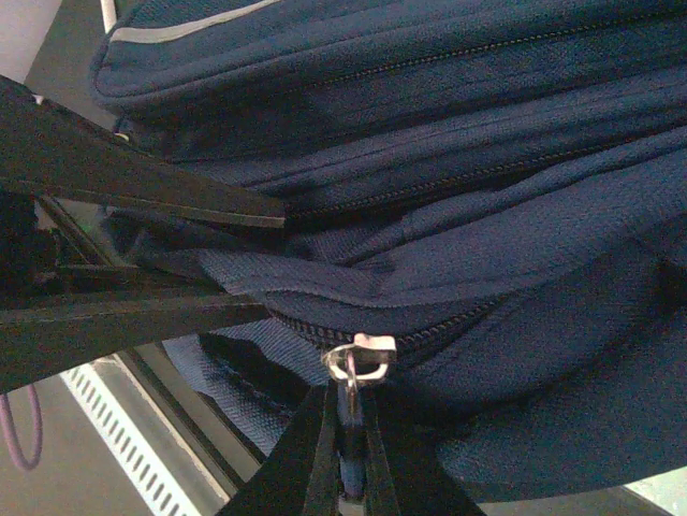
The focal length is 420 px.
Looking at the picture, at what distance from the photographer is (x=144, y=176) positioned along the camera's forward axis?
3.23 inches

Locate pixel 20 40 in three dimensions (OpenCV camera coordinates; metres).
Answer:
(-0.419, -0.288, 0.548)

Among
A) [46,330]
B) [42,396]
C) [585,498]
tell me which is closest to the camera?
[46,330]

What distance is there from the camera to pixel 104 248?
42.7 cm

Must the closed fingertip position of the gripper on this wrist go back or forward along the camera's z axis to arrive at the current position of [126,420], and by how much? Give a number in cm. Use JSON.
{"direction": "forward", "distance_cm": 28.7}

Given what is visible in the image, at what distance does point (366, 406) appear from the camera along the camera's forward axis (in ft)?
0.255

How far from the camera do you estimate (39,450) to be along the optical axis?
0.430 m

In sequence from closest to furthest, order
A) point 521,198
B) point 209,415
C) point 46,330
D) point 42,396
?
point 46,330 → point 521,198 → point 209,415 → point 42,396

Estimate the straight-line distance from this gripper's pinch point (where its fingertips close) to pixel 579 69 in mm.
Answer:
98

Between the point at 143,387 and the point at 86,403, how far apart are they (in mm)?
81

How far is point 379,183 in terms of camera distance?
0.113 meters

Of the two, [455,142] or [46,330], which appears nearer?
[46,330]

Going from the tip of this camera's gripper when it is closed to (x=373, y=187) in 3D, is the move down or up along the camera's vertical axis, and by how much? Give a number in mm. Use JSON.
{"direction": "up", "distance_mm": 53}

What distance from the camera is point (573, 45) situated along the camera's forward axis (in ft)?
0.336

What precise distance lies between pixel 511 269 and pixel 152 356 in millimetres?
367

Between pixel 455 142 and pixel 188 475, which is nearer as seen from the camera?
pixel 455 142

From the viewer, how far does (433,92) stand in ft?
0.353

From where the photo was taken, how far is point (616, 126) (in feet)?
0.327

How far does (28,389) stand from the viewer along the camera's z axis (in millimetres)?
445

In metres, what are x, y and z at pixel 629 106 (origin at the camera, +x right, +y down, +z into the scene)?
(0.068, -0.035, 0.097)

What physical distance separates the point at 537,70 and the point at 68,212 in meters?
0.502

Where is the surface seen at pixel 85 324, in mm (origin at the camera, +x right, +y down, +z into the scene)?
(-49, 13, 81)

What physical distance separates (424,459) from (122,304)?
0.065 m

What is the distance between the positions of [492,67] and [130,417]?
16.02 inches

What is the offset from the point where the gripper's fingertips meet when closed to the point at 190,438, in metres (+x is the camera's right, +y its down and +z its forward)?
(-0.127, 0.116, 0.253)

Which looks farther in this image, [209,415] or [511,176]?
[209,415]

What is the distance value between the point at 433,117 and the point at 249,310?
6.7 centimetres
